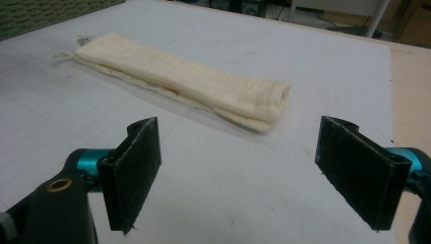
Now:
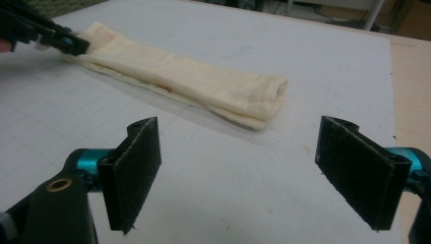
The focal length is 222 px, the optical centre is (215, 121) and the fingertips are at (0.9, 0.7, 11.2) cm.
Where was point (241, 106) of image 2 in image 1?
[248, 109]
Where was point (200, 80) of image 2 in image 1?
[208, 84]
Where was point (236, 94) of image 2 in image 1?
[242, 97]
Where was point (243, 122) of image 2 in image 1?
[248, 125]
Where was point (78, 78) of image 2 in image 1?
[89, 80]
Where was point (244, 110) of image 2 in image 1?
[250, 113]
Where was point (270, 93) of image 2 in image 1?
[276, 96]
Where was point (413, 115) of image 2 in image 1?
[411, 120]
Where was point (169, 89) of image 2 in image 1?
[176, 92]
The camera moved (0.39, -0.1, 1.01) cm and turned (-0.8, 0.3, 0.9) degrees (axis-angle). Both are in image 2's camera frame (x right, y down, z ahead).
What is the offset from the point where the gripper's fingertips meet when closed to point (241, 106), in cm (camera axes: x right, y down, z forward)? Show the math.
Same point in image 1: (248, 109)
Lens distortion: small
Corrected for the turn = (248, 109) rotated by (0.8, -0.3, -0.9) degrees = (247, 105)
Parallax in x = 247 - 241 = 6 px, too small to triangulate
Estimated depth ~ 20.8 cm
Right of the camera = (x - centre x) * depth / focal length = (241 - 215) * 20.8 / 222 = 2.4 cm
Down from the camera = (y - centre y) * depth / focal length = (106 - 121) * 20.8 / 222 = -1.4 cm
From the fingertips = (right, down, depth) - fingertips = (2.4, -1.4, 20.8) - (0.9, 0.7, 11.2) = (1.5, -2.1, 9.6) cm
Between the fingers? no
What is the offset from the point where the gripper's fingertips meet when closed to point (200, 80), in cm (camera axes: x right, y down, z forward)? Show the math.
Same point in image 1: (208, 84)
Lens distortion: small
Corrected for the turn = (208, 84) rotated by (0.8, -0.3, -0.9) degrees = (206, 81)
Parallax in x = 206 - 200 = 6 px, too small to triangulate
Estimated depth ~ 24.8 cm
Right of the camera = (x - centre x) * depth / focal length = (200 - 215) * 24.8 / 222 = -1.7 cm
Down from the camera = (y - centre y) * depth / focal length = (80 - 121) * 24.8 / 222 = -4.6 cm
From the fingertips = (right, down, depth) - fingertips = (-1.7, -4.6, 24.8) - (0.9, 0.7, 11.2) = (-2.6, -5.3, 13.6) cm
Between the fingers? no
